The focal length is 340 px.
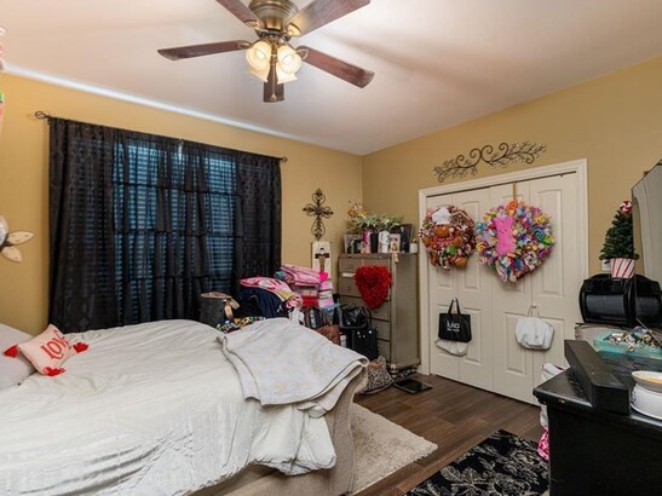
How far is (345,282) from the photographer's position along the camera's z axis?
389 centimetres

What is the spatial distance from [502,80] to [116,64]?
2692mm

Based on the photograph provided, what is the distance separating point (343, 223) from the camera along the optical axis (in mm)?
4144

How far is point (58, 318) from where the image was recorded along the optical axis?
99.2 inches

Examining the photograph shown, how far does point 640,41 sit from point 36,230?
4209mm

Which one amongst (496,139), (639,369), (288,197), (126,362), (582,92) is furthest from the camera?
(288,197)

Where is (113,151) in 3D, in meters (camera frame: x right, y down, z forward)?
(-1.70, -0.76, 2.73)

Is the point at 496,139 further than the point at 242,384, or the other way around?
the point at 496,139

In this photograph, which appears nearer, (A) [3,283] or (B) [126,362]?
(B) [126,362]

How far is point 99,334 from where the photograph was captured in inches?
92.4

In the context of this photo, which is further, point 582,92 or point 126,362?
point 582,92

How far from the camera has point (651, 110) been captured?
6.93 feet

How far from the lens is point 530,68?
2229mm

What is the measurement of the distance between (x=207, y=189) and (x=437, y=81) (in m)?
2.15

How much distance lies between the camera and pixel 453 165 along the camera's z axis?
10.9 ft

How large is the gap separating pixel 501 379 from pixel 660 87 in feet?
8.12

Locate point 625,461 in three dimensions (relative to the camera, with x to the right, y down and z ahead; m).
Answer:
(0.85, 0.62, 0.93)

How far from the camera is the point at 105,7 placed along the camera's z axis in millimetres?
1759

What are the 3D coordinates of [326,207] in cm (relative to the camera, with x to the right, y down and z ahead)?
(-5, -48, 398)

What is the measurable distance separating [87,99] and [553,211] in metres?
3.78

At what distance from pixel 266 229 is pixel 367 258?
3.63 feet

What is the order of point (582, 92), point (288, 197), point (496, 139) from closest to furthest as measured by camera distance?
point (582, 92), point (496, 139), point (288, 197)

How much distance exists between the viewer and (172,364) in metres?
1.70
